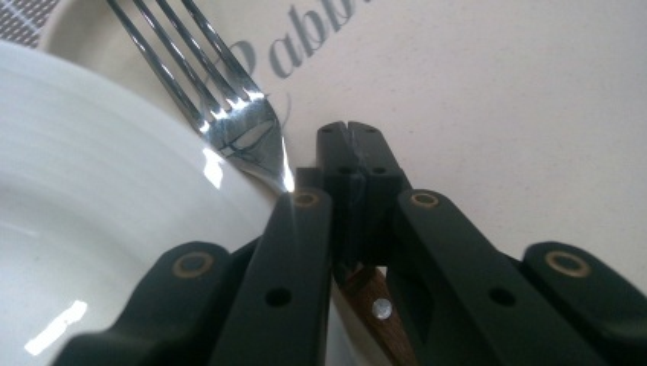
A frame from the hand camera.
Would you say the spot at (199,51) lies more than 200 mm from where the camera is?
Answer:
Nope
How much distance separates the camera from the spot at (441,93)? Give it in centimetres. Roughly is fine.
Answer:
Looks like 12 cm.
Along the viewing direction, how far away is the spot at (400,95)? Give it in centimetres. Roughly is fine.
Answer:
About 11 cm.
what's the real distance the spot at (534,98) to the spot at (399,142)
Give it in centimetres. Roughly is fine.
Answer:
Around 5 cm, point to point.
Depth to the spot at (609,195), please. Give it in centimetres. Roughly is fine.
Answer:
About 12 cm.
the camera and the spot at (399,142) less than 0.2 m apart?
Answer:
Yep
